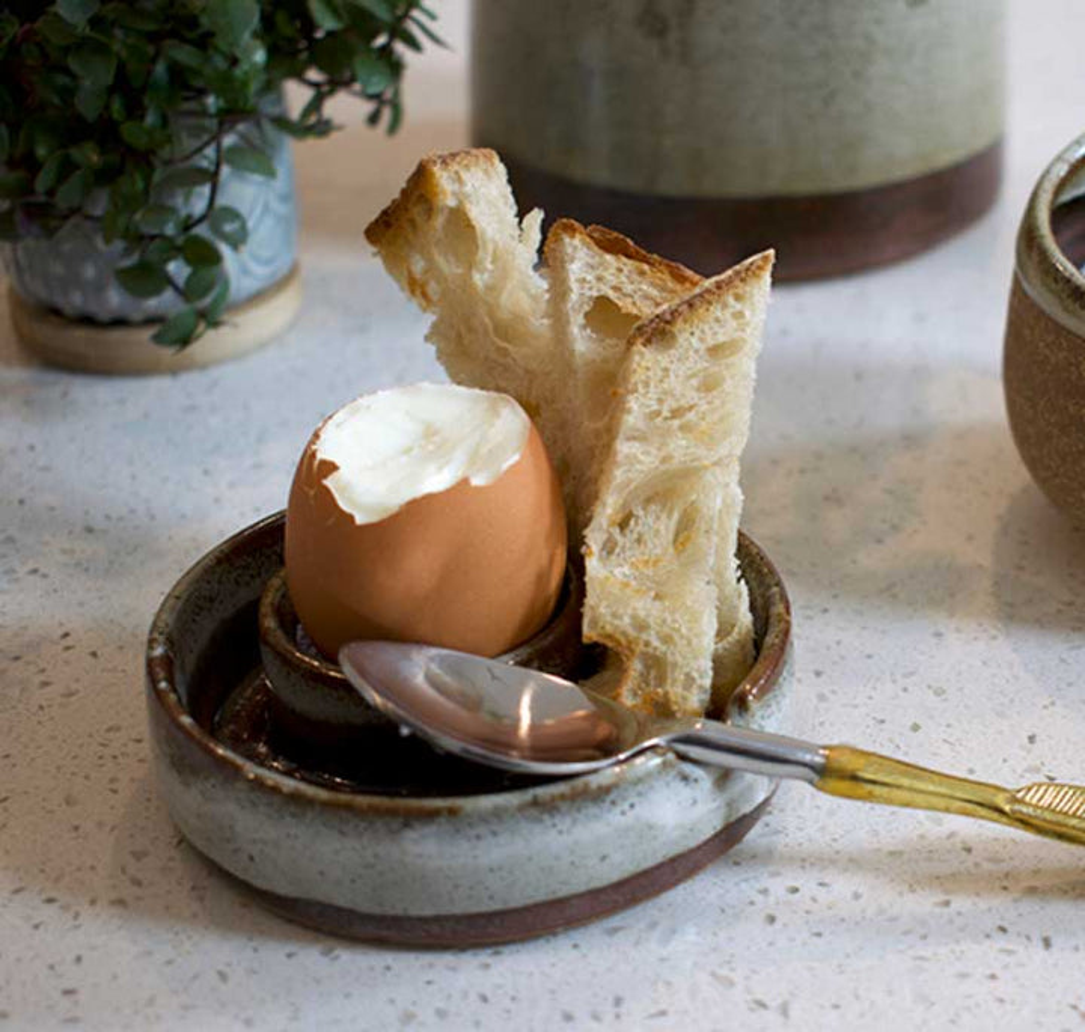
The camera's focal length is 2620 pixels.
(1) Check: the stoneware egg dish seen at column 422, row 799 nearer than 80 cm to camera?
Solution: Yes.
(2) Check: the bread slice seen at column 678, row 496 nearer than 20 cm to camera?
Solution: No.
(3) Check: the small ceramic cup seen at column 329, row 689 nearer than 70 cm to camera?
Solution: Yes.
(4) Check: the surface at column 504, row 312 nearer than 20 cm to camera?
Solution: No.
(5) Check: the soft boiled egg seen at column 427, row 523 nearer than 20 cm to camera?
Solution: No.
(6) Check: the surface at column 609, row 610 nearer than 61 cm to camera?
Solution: Yes.
